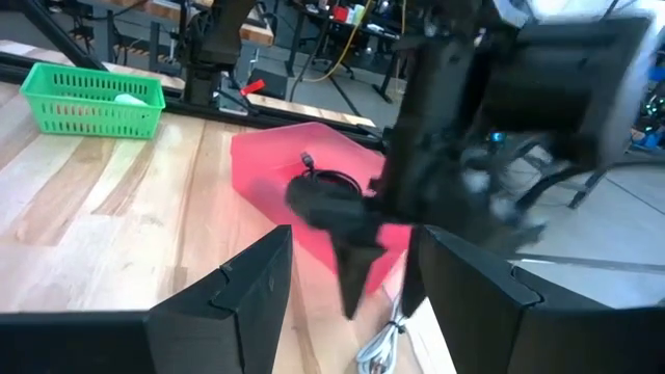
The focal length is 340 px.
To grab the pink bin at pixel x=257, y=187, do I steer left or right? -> Looks like left.
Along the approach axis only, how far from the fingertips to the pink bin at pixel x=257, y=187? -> 0.287 meters along the approach axis.
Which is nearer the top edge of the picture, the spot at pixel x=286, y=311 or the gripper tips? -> The gripper tips are closer to the top edge than the spot at pixel x=286, y=311.
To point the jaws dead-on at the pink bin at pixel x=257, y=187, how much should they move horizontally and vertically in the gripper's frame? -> The gripper should go 0.101 meters to the left and 0.094 meters down.
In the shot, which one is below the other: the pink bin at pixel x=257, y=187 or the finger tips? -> In the shot, the finger tips are below the pink bin at pixel x=257, y=187.
